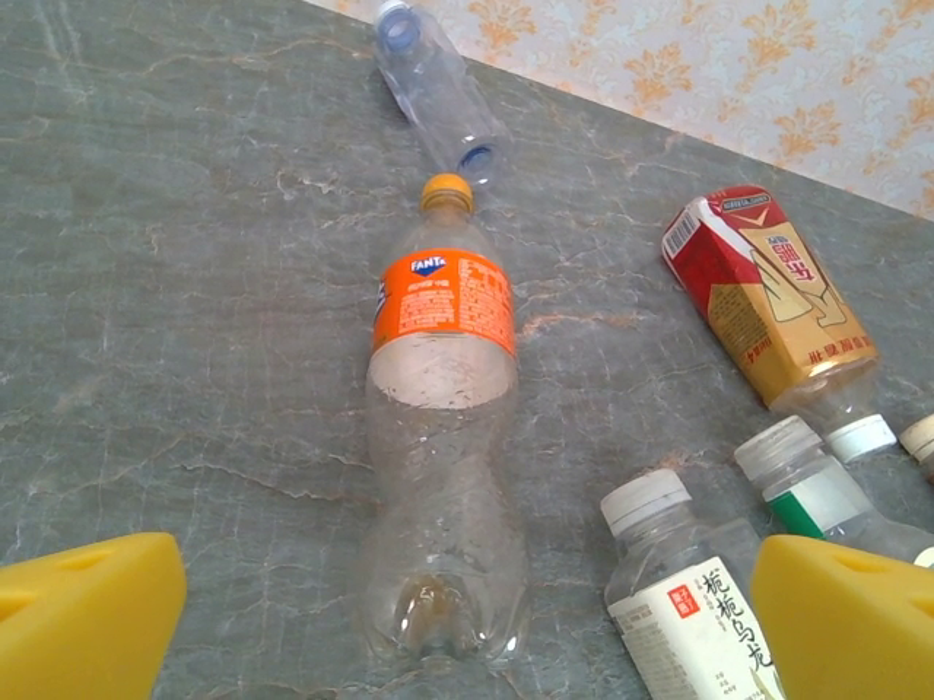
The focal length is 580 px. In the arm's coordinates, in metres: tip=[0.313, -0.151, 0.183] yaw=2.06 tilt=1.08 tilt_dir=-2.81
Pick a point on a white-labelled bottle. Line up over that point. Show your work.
White-labelled bottle: at (819, 502)
Going straight down, the gripper lands at: (355, 673)
Gap right in the image ≈ 0.212 m
Gap up in the image ≈ 0.073 m
Image right, in the arm's axes = (cos(yaw), sin(yaw)) = (cos(2.06), sin(2.06)) = (-0.470, 0.883)
Image up, in the arm's axes = (-sin(yaw), cos(yaw)) = (-0.883, -0.470)
Move = gap right × image right + gap up × image up = 0.212 × (-0.470, 0.883) + 0.073 × (-0.883, -0.470) = (-0.164, 0.153) m
Goal = tip + move = (0.313, -0.151) + (-0.164, 0.153) = (0.149, 0.002) m
Length of the move = √((-0.164)² + 0.153²) = 0.224 m
Lined up already (within 0.02 m)? 0.224 ≥ 0.02, so no
